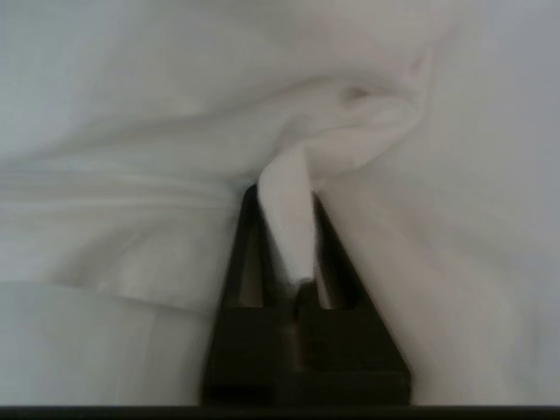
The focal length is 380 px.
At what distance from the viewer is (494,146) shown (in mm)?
139

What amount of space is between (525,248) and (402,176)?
0.153 feet

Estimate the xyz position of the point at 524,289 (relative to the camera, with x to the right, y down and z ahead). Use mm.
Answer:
(79, 26, 128)

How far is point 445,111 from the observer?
140mm

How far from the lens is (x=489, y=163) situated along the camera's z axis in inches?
5.41

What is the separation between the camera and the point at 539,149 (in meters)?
0.141

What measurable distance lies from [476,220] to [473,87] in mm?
50

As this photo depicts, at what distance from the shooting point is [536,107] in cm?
14.5

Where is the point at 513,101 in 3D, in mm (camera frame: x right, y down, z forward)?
(85, -40, 144)

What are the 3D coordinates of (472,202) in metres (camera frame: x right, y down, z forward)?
(0.065, -0.003, 0.132)

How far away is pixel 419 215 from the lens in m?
0.128

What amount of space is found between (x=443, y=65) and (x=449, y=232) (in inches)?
2.39

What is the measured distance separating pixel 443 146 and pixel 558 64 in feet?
0.195

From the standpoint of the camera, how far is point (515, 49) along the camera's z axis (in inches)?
5.89

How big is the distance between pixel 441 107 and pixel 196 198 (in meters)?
0.093

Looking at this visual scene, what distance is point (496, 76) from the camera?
0.146m

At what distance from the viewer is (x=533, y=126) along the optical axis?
0.468 feet
